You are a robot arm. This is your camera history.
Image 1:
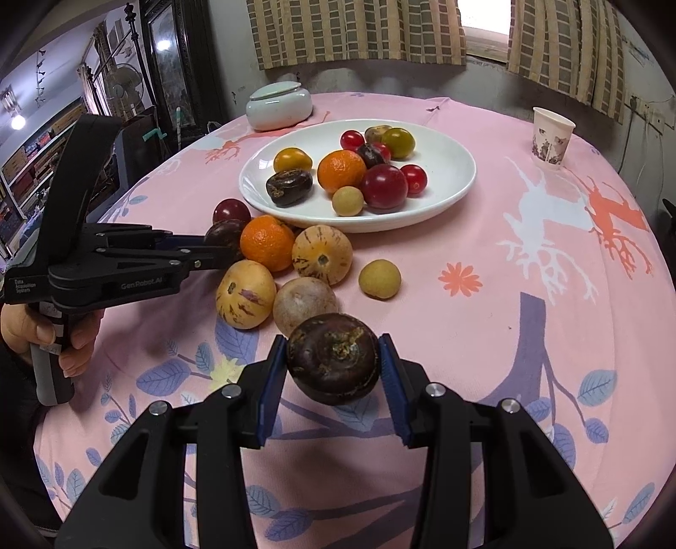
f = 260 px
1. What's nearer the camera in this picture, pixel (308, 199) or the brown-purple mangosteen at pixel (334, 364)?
The brown-purple mangosteen at pixel (334, 364).
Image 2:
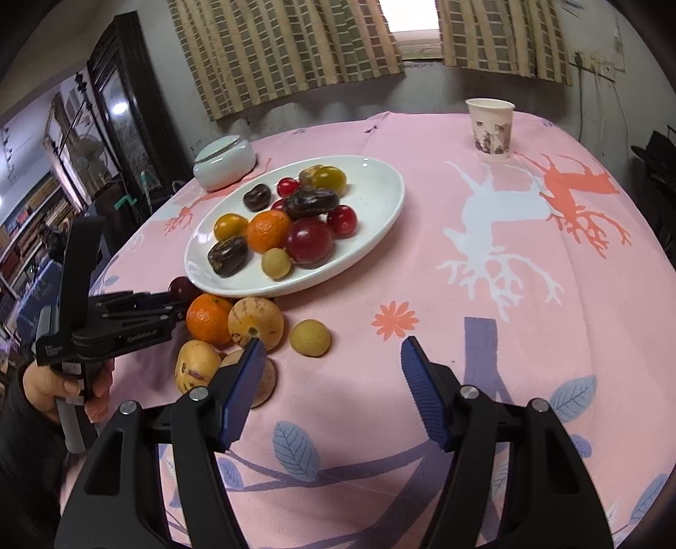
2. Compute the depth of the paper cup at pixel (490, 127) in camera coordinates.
10 inches.
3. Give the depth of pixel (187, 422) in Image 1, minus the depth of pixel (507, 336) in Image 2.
-3 inches.
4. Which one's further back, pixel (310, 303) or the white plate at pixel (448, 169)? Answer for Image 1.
The white plate at pixel (448, 169).
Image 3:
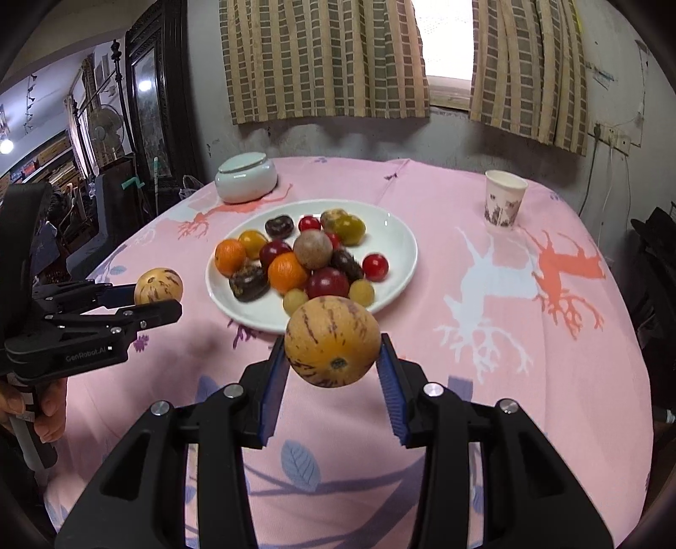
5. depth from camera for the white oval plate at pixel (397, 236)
13 inches.
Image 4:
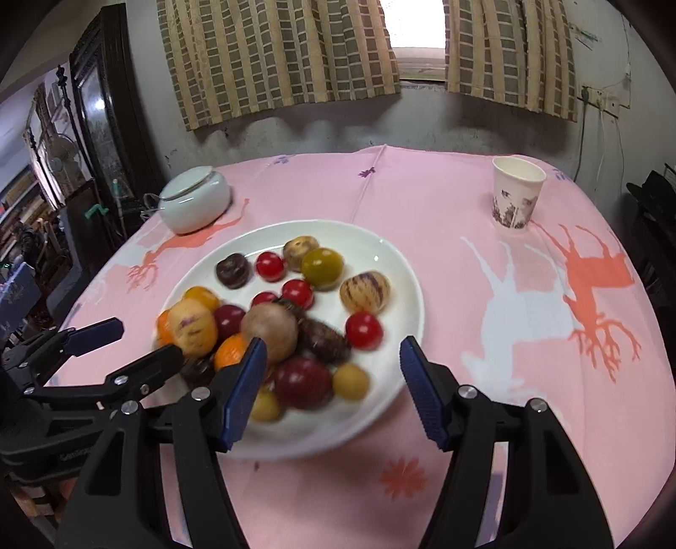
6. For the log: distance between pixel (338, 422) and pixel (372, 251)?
6 inches.
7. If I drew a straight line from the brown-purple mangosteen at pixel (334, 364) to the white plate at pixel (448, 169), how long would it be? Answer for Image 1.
10 inches.
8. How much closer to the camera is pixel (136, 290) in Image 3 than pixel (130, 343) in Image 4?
3 inches.
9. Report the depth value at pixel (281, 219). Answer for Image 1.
8 inches.
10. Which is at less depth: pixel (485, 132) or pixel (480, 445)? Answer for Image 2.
Pixel (480, 445).
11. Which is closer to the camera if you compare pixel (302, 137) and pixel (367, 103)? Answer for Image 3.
Pixel (367, 103).
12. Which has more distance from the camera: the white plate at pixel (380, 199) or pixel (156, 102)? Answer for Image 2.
Pixel (156, 102).
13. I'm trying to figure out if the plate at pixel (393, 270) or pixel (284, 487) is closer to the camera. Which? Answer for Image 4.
Pixel (284, 487).
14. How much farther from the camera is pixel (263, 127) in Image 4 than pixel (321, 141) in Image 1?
23 inches.
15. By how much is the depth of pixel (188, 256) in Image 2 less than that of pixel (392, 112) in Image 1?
6 inches.
